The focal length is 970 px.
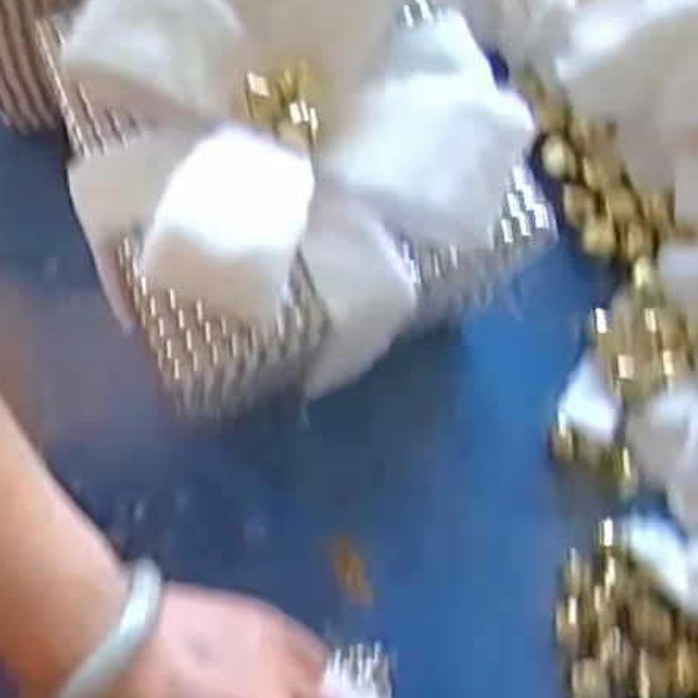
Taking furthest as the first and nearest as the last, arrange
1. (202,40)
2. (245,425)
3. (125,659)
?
(245,425) > (202,40) > (125,659)

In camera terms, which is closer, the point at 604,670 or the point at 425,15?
the point at 425,15

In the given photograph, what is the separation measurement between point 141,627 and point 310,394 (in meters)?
0.297

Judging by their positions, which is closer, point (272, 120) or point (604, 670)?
point (272, 120)

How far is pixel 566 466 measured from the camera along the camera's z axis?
0.681m

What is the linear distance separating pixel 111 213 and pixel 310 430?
257mm

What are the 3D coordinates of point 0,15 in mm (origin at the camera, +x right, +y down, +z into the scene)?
(-204, -195, 531)

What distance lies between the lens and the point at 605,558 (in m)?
0.671

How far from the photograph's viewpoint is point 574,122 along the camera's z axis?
71.4 centimetres

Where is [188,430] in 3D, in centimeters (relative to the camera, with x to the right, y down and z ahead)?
(-10.7, 5.3, 65.1)

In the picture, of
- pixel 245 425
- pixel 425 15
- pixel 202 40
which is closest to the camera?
pixel 202 40

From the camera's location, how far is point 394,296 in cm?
47.6

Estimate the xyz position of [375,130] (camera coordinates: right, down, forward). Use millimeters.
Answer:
(13, -103, 454)

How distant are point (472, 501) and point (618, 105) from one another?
29.0cm

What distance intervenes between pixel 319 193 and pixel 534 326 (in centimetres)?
27.8

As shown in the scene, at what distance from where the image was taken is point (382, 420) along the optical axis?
0.679 metres

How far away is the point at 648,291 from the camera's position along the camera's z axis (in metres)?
0.705

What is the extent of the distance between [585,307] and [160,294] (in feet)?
1.187

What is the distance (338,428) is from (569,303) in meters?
0.186

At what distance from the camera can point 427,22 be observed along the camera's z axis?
19.95 inches

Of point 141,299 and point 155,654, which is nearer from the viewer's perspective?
point 155,654

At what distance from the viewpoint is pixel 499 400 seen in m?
0.686

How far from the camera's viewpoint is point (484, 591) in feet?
2.180
